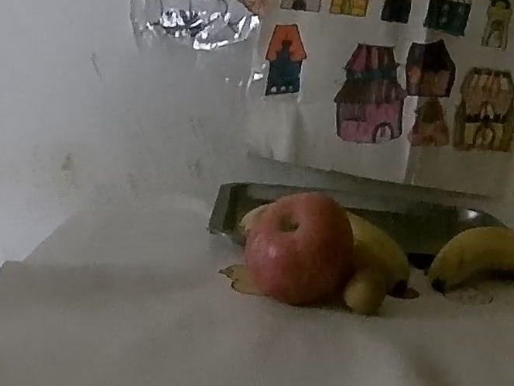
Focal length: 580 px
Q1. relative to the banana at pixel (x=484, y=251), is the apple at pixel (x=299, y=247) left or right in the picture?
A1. left

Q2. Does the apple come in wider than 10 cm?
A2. no

